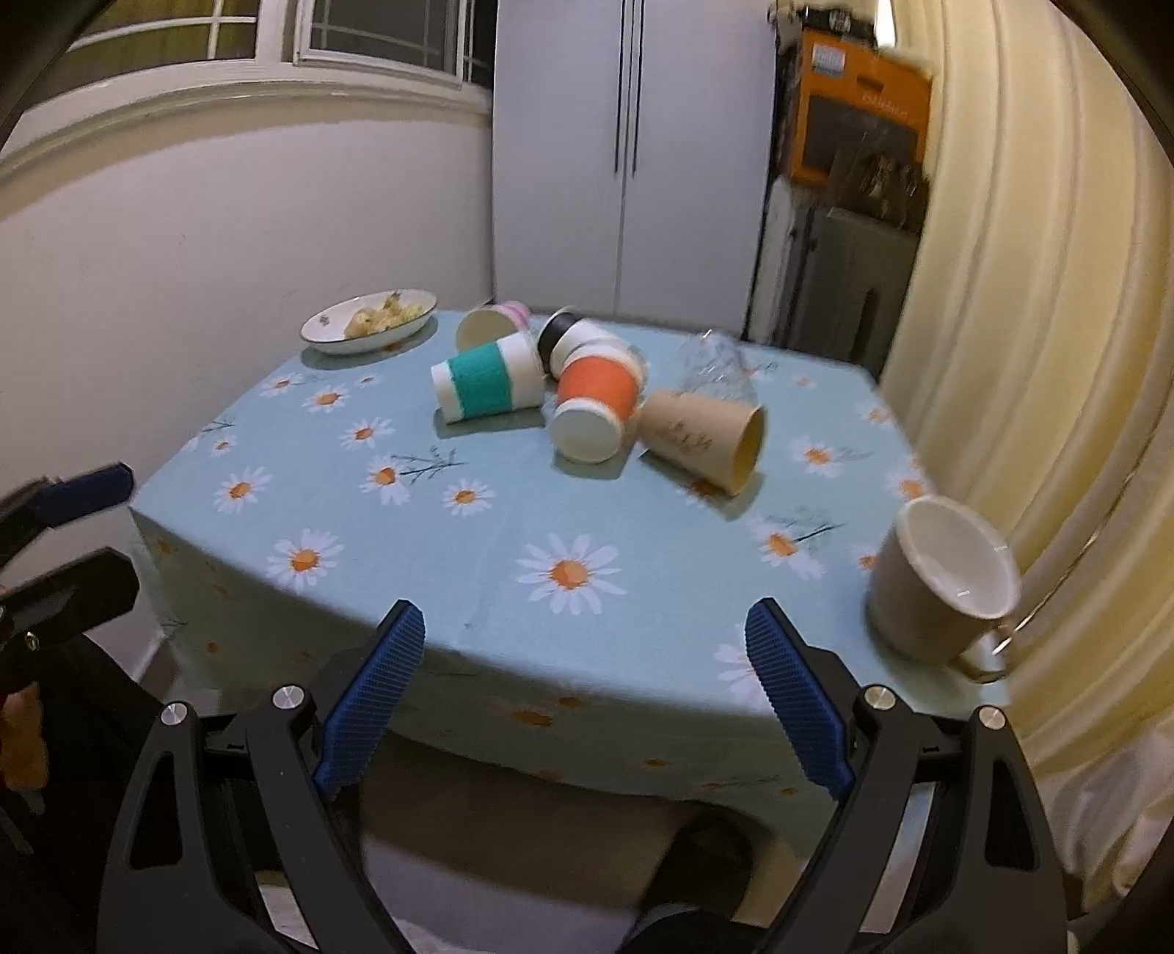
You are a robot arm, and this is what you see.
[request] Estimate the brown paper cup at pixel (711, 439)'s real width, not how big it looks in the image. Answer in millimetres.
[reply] 58 mm
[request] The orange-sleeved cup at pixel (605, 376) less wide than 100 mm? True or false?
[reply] true
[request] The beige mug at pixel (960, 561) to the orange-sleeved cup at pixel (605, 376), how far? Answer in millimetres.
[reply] 301 mm
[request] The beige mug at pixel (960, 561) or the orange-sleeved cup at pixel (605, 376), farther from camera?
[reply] the orange-sleeved cup
